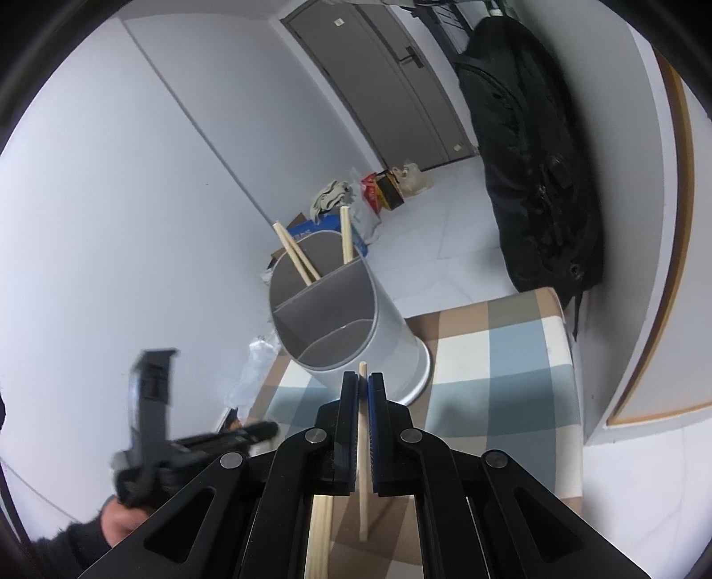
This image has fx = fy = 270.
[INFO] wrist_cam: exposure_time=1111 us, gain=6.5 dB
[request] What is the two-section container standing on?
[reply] It stands on a surface covered with a checked cloth in brown, blue and white.
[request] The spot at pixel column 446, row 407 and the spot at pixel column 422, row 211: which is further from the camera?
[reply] spot at pixel column 422, row 211
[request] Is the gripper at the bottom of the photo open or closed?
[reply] Nearly closed, on a thin stick
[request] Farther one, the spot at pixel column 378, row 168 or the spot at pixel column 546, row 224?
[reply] spot at pixel column 378, row 168
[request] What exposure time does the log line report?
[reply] 1111 us
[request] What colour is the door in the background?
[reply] Grey-brown
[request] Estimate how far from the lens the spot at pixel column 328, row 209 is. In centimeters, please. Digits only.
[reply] 143.1
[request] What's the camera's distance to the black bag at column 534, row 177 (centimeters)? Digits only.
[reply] 23.9
